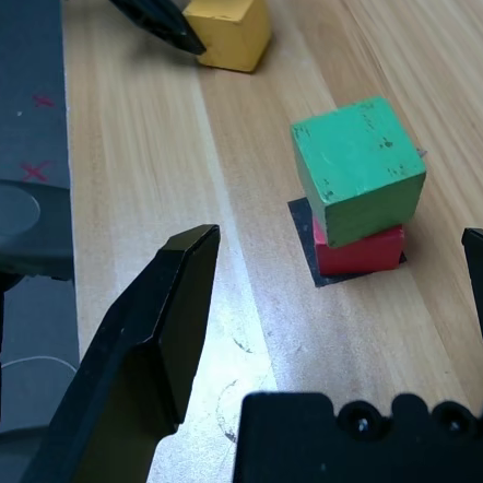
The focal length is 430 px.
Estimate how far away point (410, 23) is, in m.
0.320
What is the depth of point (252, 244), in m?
0.243
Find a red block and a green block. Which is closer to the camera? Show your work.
Red block: pixel (375, 252), depth ≈ 20.9 cm
Green block: pixel (361, 168), depth ≈ 17.1 cm
Compare the depths: 17.1 < 20.9
Answer: green block
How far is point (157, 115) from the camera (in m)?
0.293
